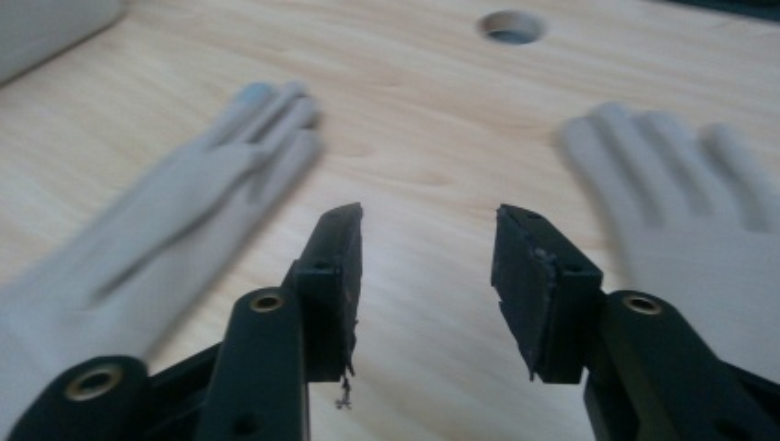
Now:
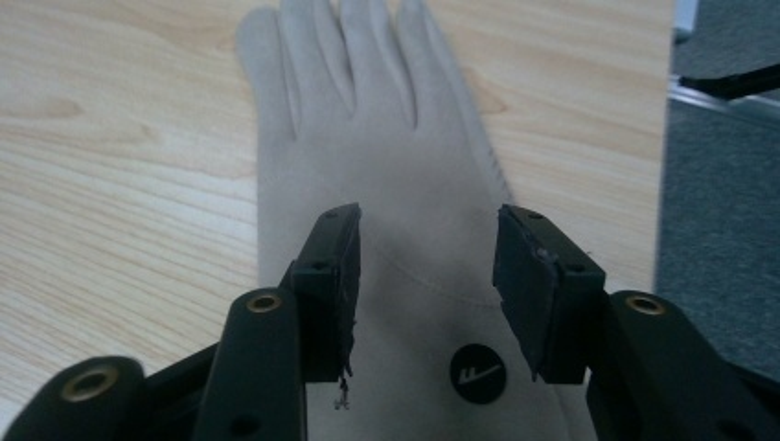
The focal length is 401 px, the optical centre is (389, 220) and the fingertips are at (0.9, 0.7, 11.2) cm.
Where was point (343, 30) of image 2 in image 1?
[667, 143]
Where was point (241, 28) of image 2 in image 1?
[566, 131]
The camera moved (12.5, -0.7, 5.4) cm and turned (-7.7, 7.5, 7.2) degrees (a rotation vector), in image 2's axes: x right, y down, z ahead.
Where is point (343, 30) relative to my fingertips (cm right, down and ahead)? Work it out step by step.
Same point in image 1: (667, 143)
Lens distortion: small
With the camera's turn undone = (667, 143) rotated by (7.7, -7.5, -7.2) degrees = (590, 63)
Parallax in x = 590 − 343 = 247 px
Pixels from centre = 590 − 389 = 201 px
Depth = (focal length × move right − pixels from centre × move ahead) ÷ parallax = (401 × 12.5 − 201 × 5.4) ÷ 247 = (5012.5 − 1085.4) ÷ 247 = 3927.1 ÷ 247 = 15.9 cm
Right of the camera = (x − centre x) × depth ÷ focal length = (343 − 389) × 15.9 ÷ 401 = -1.8 cm
Down from the camera = (y − centre y) × depth ÷ focal length = (30 − 220) × 15.9 ÷ 401 = -7.5 cm
Offset = (right, down, depth) − fingertips = (-1.8, -7.5, 15.9) − (0.9, 0.7, 11.2) = (-2.7, -8.2, 4.7) cm
Is that point where the fingertips would close? no
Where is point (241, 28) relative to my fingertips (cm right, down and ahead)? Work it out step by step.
Same point in image 1: (566, 131)
Lens distortion: small
With the camera's turn undone = (566, 131) rotated by (7.7, -7.5, -7.2) degrees = (497, 59)
Parallax in x = 497 − 241 = 256 px
Pixels from centre = 497 − 389 = 108 px
Depth = (focal length × move right − pixels from centre × move ahead) ÷ parallax = (401 × 12.5 − 108 × 5.4) ÷ 256 = (5012.5 − 583.2) ÷ 256 = 4429.3 ÷ 256 = 17.3 cm
Right of the camera = (x − centre x) × depth ÷ focal length = (241 − 389) × 17.3 ÷ 401 = -6.4 cm
Down from the camera = (y − centre y) × depth ÷ focal length = (28 − 220) × 17.3 ÷ 401 = -8.3 cm
Offset = (right, down, depth) − fingertips = (-6.4, -8.3, 17.3) − (0.9, 0.7, 11.2) = (-7.3, -9.0, 6.1) cm
Is that point where the fingertips would close? no
